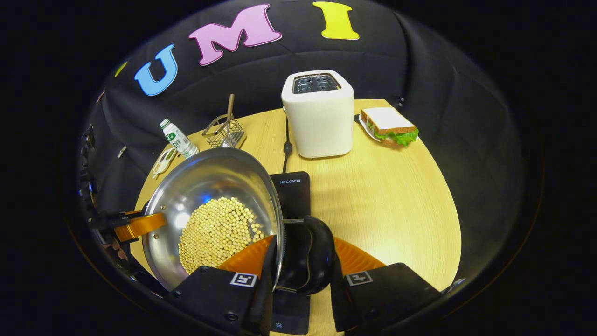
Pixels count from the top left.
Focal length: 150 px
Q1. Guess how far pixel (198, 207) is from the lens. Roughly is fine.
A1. 9 inches

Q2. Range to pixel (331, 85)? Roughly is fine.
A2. 10 inches

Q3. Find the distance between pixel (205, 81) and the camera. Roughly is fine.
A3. 19 inches

